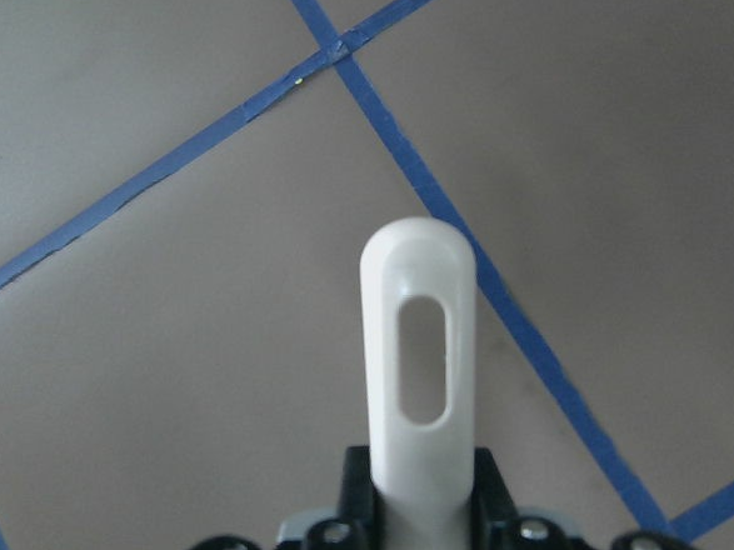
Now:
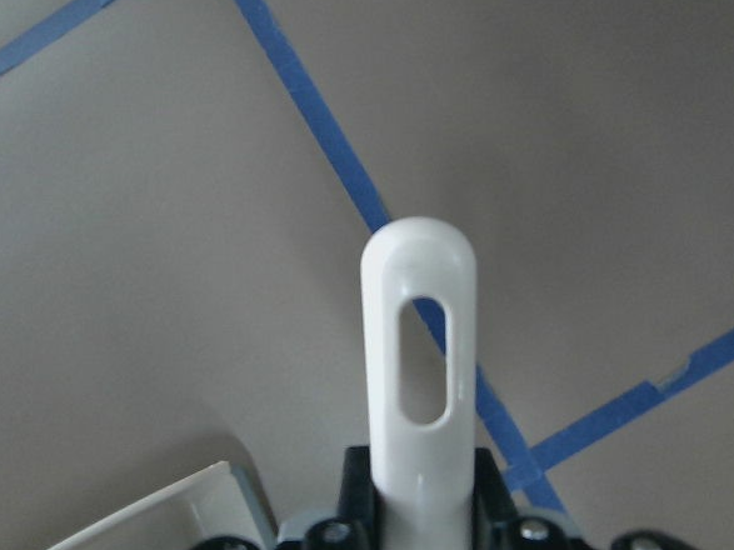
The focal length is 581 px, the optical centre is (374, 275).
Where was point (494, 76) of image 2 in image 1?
[604, 167]
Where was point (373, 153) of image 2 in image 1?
[494, 239]
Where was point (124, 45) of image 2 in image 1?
[266, 154]
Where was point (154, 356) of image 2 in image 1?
[295, 434]
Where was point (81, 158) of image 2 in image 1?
[228, 253]
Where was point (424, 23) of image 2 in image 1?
[535, 123]
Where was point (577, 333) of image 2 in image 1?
[706, 404]
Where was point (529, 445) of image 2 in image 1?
[668, 518]
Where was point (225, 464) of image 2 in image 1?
hidden
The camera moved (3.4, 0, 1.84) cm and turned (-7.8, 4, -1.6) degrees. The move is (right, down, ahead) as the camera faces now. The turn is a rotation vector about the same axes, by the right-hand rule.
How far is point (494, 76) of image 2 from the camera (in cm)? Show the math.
Same point in image 1: (604, 167)
Lens distortion: small
With the camera's turn undone = (604, 167) rotated by (7.8, -4, 1.6) degrees = (569, 92)
Disparity in x = 569 - 494 = 75 px
Pixels from centre = 569 - 374 = 195 px
Depth = (focal length * move right - pixels from centre * move ahead) / disparity = (581 * 3.4 - 195 * 1.84) / 75 = (1975.4 - 358.8) / 75 = 1616.6 / 75 = 21.6 cm
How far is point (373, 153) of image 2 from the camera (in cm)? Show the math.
Same point in image 1: (494, 239)
Lens distortion: small
With the camera's turn undone = (494, 239) rotated by (7.8, -4, 1.6) degrees = (456, 162)
Disparity in x = 456 - 373 = 83 px
Pixels from centre = 456 - 374 = 82 px
Depth = (focal length * move right - pixels from centre * move ahead) / disparity = (581 * 3.4 - 82 * 1.84) / 83 = (1975.4 - 150.88) / 83 = 1824.52 / 83 = 22.0 cm
